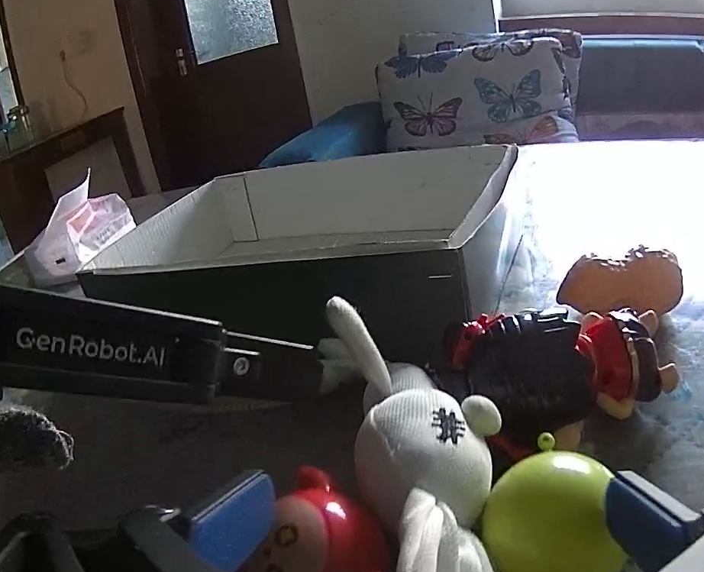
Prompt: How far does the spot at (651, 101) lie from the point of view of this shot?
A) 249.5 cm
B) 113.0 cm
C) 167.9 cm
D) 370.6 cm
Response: C

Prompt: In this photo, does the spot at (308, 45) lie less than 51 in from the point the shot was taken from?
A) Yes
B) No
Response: B

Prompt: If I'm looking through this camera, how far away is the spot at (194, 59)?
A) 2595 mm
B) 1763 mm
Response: A

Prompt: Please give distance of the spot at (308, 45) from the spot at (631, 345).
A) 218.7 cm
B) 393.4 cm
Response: A

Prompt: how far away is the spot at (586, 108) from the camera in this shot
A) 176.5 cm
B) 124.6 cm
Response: A

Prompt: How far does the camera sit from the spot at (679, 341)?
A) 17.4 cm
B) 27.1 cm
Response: B

